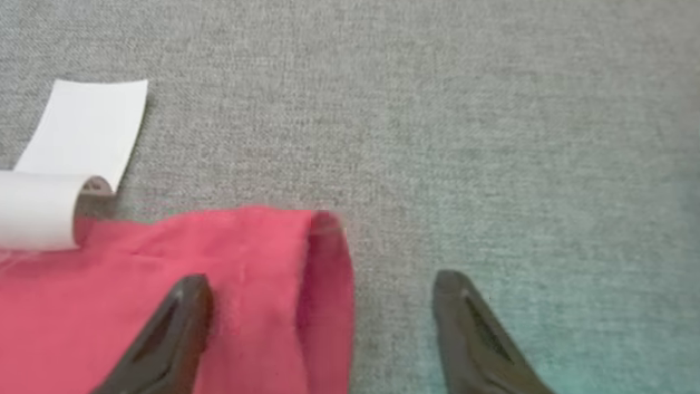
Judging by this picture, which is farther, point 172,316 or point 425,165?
point 425,165

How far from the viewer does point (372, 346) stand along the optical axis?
105 millimetres

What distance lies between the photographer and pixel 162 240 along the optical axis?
0.365 feet

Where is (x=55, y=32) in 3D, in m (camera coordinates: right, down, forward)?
(-0.084, -0.047, 0.154)

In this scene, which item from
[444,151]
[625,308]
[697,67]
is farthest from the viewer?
[697,67]

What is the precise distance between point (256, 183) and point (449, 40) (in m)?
0.068

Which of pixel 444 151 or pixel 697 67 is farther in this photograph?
pixel 697 67

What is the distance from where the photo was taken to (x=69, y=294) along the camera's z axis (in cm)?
10.5

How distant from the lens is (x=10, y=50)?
0.150 metres

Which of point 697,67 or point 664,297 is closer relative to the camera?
point 664,297

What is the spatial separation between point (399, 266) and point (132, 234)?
0.057m

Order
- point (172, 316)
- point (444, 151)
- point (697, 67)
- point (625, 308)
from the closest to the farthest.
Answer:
point (172, 316) < point (625, 308) < point (444, 151) < point (697, 67)

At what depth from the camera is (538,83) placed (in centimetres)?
14.5

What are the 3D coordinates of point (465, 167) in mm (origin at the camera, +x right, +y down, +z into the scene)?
(26, -6, 129)

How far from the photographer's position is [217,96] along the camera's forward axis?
0.459 ft

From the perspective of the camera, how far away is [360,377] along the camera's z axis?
102mm

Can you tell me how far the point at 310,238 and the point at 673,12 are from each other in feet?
0.427

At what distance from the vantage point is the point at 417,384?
0.334 feet

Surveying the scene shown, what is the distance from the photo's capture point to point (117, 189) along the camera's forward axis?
12.3 centimetres

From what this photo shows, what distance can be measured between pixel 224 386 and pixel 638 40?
5.52 inches

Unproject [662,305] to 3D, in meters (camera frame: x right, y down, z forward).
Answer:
(0.063, 0.022, 0.113)

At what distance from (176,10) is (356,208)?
0.085 m

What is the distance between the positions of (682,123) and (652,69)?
19mm
